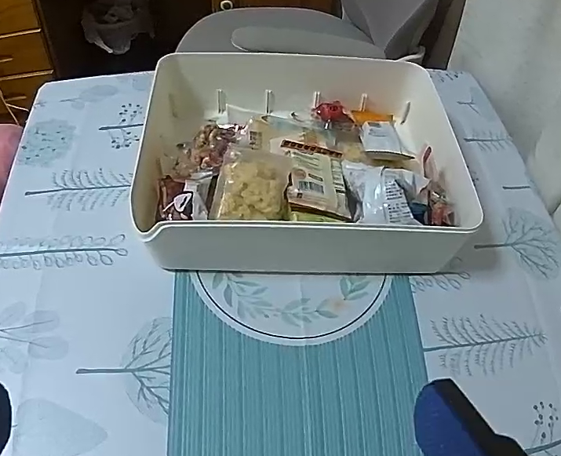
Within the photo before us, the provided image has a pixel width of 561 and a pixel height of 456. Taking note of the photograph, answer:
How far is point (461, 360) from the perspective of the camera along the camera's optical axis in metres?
0.425

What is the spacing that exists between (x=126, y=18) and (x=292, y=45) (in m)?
1.145

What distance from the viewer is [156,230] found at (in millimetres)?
390

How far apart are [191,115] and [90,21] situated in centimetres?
120.9

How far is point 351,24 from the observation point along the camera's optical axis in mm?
1122

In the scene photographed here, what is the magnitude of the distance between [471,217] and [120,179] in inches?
14.67

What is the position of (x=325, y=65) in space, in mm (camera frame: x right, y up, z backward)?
(56, 189, -542)

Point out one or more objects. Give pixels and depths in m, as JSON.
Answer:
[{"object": "snacks", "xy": [300, 187], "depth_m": 0.451}, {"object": "white bin", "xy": [307, 248], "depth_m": 0.418}, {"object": "table", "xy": [67, 344], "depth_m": 0.401}]

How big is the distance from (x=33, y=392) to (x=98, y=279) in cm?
12.9

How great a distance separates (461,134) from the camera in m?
0.609

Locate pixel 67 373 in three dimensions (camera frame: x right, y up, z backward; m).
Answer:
(-0.186, -0.129, -0.384)

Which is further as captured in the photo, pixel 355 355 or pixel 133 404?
pixel 355 355

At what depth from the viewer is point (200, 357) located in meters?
0.408

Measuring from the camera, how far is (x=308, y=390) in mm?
398

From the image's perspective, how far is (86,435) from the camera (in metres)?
0.354

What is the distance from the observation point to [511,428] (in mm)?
387

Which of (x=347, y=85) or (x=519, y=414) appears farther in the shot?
(x=347, y=85)

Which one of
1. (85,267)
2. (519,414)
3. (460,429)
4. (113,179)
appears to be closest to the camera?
(460,429)
